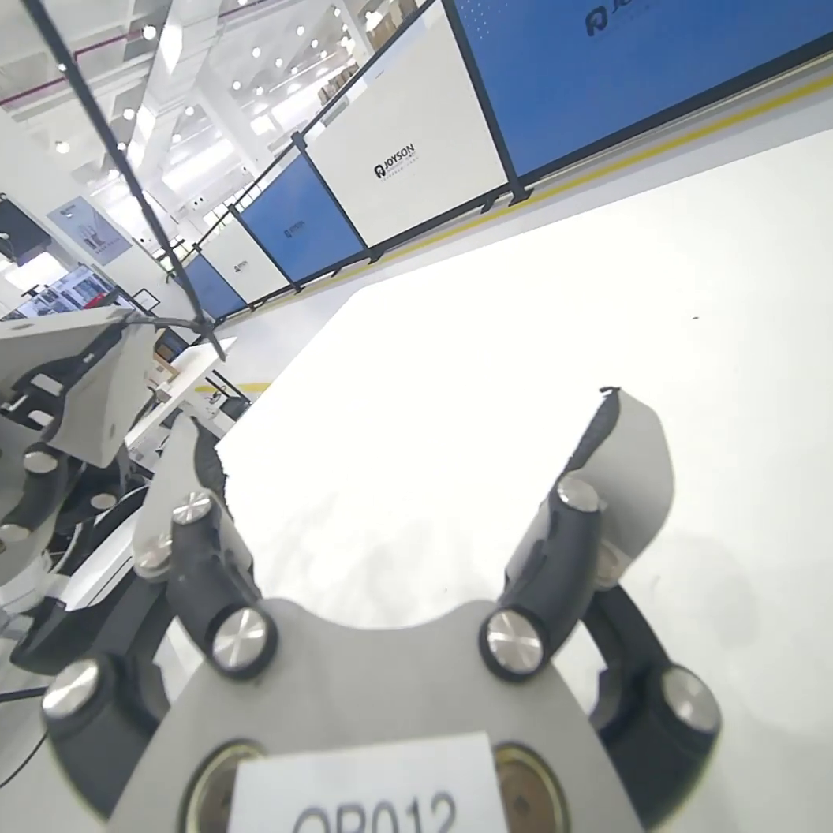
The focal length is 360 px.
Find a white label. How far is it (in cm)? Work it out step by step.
Position in the image: (438, 785)
Endpoints: (235, 782), (496, 782)
Size in pixels = 496 - 235 = 261 px
Physical size ≈ 3.2 cm
Distance from the camera = focal length * physical size / size in pixels = 360 * 3.2 / 261 = 4.4 cm
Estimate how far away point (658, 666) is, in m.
0.067
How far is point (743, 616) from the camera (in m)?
0.135
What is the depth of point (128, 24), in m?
4.171
